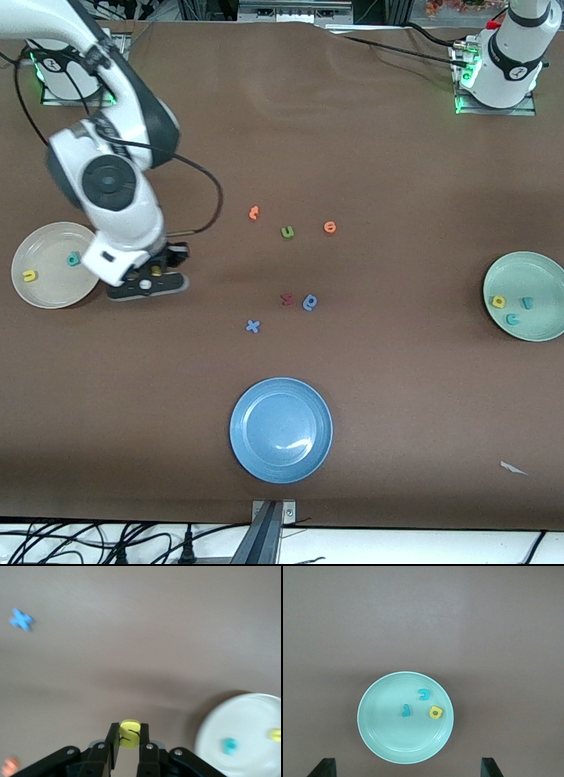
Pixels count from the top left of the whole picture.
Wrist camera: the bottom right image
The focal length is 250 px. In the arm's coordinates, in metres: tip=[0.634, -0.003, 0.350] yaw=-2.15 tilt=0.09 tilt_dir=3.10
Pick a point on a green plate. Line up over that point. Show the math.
Green plate: at (378, 737)
Spot straight below the gripper: (412, 674)
Error right in the image ≈ -0.076 m
Error up in the image ≈ -0.134 m
Image right, in the arm's axes = (cos(yaw), sin(yaw)) = (cos(-2.15), sin(-2.15)) = (-0.547, -0.837)
Image up, in the arm's axes = (-sin(yaw), cos(yaw)) = (0.837, -0.547)
Move = error right × image right + error up × image up = -0.076 × (-0.547, -0.837) + (-0.134) × (0.837, -0.547) = (-0.071, 0.137) m
Goal = tip + move = (0.634, -0.003) + (-0.071, 0.137) = (0.563, 0.134) m
Length of the move = √((-0.071)² + 0.137²) = 0.154 m
Lined up before moving (within 0.02 m)? 0.154 ≥ 0.02, so no
